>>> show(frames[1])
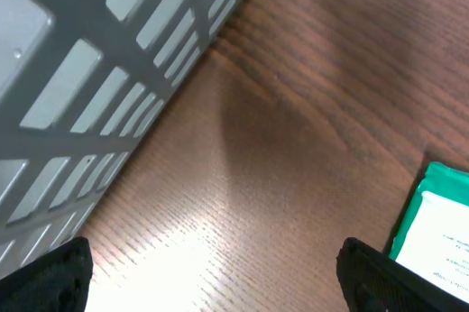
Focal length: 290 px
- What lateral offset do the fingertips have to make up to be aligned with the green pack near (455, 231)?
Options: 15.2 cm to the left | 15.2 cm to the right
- 15.2 cm to the right
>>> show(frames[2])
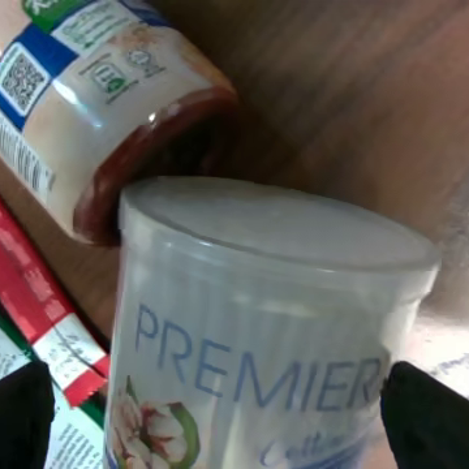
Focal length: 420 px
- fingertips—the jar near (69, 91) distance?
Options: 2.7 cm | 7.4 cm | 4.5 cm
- 7.4 cm
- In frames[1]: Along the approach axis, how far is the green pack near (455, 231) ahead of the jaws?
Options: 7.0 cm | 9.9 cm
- 7.0 cm
